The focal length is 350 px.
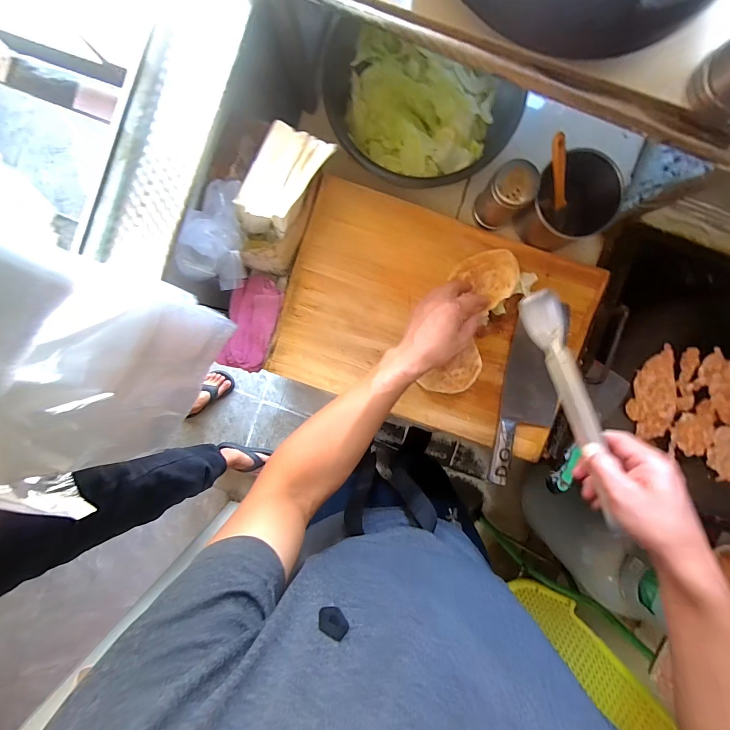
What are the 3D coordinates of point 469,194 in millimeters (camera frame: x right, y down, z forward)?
(178, -289, 589)

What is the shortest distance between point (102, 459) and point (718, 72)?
0.662m

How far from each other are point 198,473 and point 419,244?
86.4cm

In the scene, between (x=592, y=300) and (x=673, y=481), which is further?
(x=592, y=300)

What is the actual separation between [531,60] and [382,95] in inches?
9.81

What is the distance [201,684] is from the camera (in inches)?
7.30

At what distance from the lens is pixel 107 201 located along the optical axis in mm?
372

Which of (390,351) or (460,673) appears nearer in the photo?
(460,673)

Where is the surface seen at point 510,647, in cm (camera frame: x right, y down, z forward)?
(12.4, 24.1, 29.6)

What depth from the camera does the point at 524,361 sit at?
0.572m

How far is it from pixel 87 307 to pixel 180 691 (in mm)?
292

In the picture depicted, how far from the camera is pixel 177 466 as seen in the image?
0.888m

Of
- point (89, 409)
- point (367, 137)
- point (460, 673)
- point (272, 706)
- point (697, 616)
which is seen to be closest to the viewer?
point (272, 706)

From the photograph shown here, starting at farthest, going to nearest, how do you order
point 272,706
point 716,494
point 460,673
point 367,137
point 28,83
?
1. point 28,83
2. point 716,494
3. point 367,137
4. point 460,673
5. point 272,706

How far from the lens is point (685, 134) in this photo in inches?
14.34

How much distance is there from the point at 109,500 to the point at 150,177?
25.53 inches

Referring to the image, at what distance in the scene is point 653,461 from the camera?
0.343m

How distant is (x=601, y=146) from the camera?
1.915ft

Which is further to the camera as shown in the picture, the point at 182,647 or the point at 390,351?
the point at 390,351

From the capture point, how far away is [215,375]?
4.587 feet

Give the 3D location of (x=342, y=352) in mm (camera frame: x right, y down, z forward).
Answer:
(-37, -20, 580)

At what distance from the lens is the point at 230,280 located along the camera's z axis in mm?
499

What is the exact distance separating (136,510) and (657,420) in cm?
107.7
